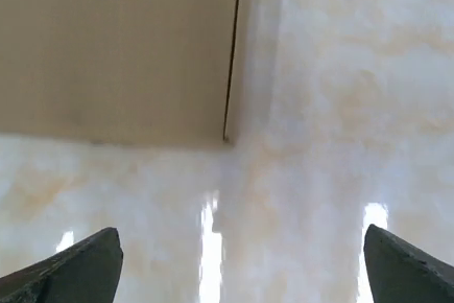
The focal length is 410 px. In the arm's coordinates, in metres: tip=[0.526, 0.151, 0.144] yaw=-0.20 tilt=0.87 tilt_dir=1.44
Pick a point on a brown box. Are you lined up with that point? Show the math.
Brown box: pixel (80, 32)
Where the gripper would land if it went straight down: (260, 208)
Gap right in the image ≈ -0.108 m
Gap up in the image ≈ 0.109 m
Image right, in the arm's axes = (cos(yaw), sin(yaw)) = (cos(-0.20), sin(-0.20)) = (0.980, -0.199)
Image up, in the arm's axes = (-sin(yaw), cos(yaw)) = (0.199, 0.980)
Move = gap right × image right + gap up × image up = -0.108 × (0.980, -0.199) + 0.109 × (0.199, 0.980) = (-0.084, 0.128) m
Target = tip + move = (0.526, 0.151) + (-0.084, 0.128) = (0.442, 0.279) m
Distance to move = √((-0.084)² + 0.128²) = 0.153 m
Lined up (within 0.02 m)? 0.153 ≥ 0.02, so no
